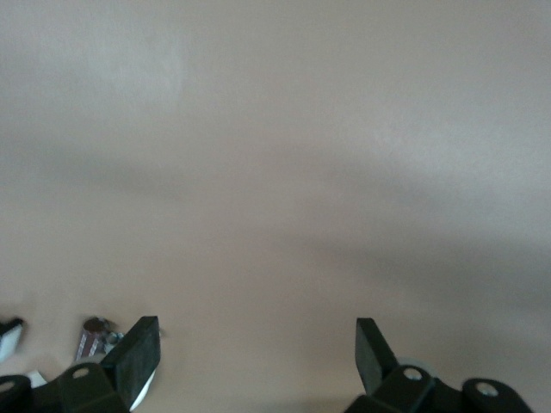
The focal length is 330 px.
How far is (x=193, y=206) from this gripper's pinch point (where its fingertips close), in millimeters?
243

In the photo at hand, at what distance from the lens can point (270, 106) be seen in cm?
35.6

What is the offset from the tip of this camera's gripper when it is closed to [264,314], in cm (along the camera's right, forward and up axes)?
(-0.7, 25.9, -7.0)

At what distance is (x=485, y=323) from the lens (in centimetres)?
44.4

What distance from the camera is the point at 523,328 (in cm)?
45.0

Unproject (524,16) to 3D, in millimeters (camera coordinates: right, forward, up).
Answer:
(255, 343, 200)

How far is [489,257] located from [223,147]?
1.163 feet

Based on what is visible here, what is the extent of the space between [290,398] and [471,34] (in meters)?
0.497

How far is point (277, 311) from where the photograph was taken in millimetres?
423

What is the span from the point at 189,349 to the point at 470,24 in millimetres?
497

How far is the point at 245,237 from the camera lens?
0.394 meters

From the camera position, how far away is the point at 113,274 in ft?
1.311

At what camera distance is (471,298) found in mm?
432

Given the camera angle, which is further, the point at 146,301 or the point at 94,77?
the point at 146,301

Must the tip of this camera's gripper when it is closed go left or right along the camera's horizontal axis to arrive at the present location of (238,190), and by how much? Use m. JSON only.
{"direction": "left", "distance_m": 0.035}

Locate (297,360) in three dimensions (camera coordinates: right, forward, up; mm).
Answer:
(26, 445, -201)

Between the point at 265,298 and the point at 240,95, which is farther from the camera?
the point at 265,298

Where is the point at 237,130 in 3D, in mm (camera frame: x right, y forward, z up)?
(-44, 361, 86)

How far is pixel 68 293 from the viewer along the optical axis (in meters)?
0.404

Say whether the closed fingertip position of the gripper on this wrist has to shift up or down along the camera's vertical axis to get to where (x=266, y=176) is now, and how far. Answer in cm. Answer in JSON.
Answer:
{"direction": "up", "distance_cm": 10.0}

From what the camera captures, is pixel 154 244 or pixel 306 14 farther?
pixel 154 244

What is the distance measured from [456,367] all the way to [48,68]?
2.028ft

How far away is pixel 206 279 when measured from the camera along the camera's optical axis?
0.407m

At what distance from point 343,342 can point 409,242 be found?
16.0cm

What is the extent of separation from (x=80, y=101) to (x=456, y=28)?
39.9 centimetres
